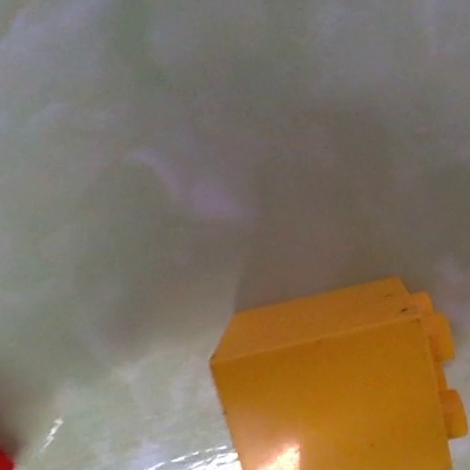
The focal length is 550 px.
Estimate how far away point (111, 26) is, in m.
0.110
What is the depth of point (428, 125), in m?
0.114
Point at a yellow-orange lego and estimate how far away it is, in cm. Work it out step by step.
Position in the image: (339, 394)
Opposite edges: (226, 418), (444, 369)
Size in the image = sqrt((444 - 226)^2 + (418 - 369)^2) = 223 px
Actual size: about 4.2 cm
Distance from the camera = focal length * actual size / size in the image = 550 * 4.2 / 223 = 10.4 cm
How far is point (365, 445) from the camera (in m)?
0.099
